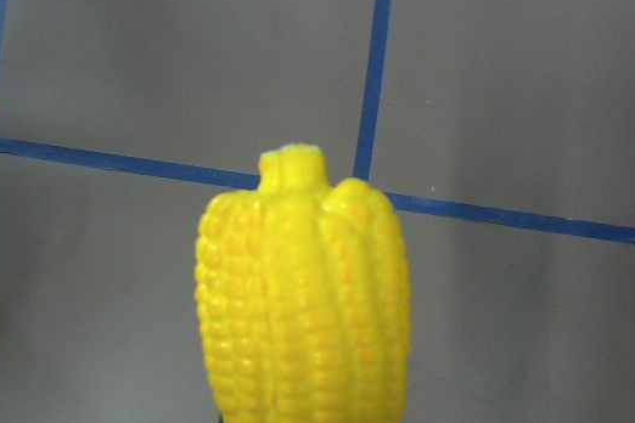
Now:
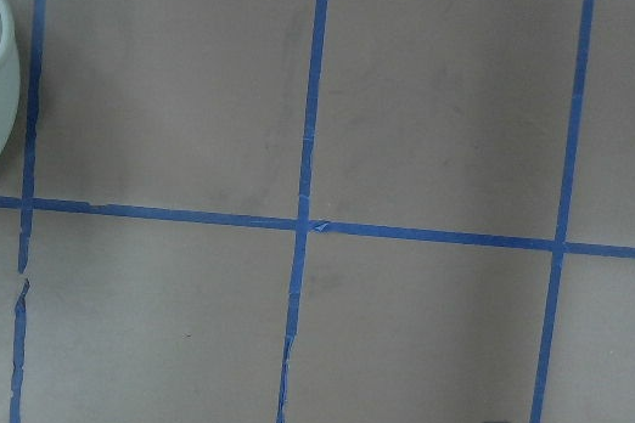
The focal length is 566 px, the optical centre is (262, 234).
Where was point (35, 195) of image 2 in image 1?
out of view
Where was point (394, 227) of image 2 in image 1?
out of view
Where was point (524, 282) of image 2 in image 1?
out of view
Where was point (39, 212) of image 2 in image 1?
out of view
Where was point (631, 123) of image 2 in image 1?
out of view
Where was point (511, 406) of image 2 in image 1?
out of view
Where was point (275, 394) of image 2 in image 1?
out of view
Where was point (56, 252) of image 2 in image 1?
out of view
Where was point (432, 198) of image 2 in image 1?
out of view
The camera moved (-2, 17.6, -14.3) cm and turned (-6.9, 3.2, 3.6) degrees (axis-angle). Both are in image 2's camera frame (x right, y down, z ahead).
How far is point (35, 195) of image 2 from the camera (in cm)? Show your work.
In image 1: out of view, so can't triangulate
Depth by eye ≈ 49.9 cm
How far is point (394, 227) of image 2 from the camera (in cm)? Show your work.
In image 1: out of view, so can't triangulate
Depth by eye ≈ 51.1 cm
